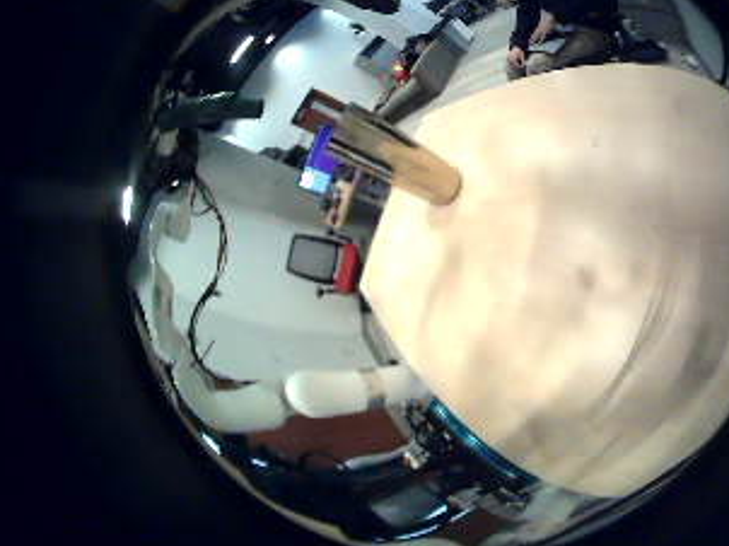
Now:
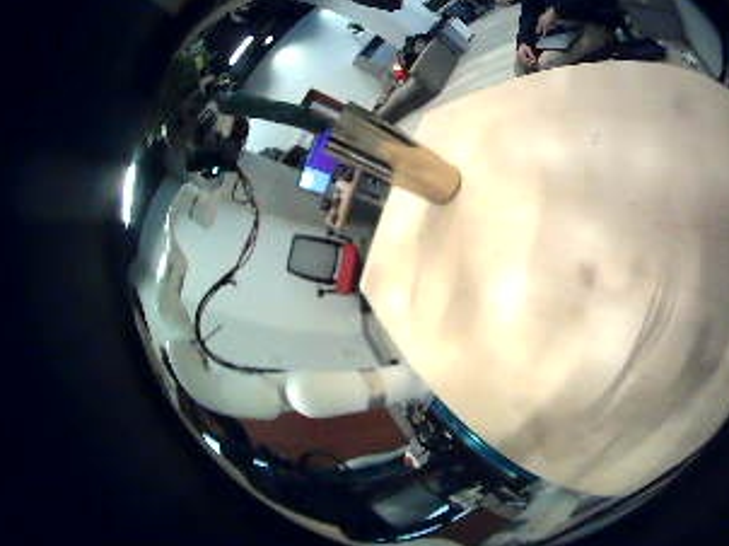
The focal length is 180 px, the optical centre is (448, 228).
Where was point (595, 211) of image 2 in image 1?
[594, 213]
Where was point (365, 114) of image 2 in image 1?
[366, 115]
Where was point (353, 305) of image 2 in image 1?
[353, 305]
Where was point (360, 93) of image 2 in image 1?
[361, 93]
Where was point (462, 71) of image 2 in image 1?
[463, 72]
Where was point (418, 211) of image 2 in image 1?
[418, 212]
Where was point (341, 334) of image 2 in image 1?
[341, 334]
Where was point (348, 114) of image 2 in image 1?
[349, 115]
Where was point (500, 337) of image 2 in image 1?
[500, 337]
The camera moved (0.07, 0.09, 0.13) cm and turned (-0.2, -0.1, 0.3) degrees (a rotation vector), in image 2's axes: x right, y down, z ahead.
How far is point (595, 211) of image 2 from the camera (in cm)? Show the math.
Match in image 1: (594, 213)
Lens distortion: too large to triangulate
Depth ≈ 20.5 cm
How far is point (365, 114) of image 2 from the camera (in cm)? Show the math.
Match in image 1: (366, 115)
Lens distortion: too large to triangulate
Depth ≈ 25.6 cm
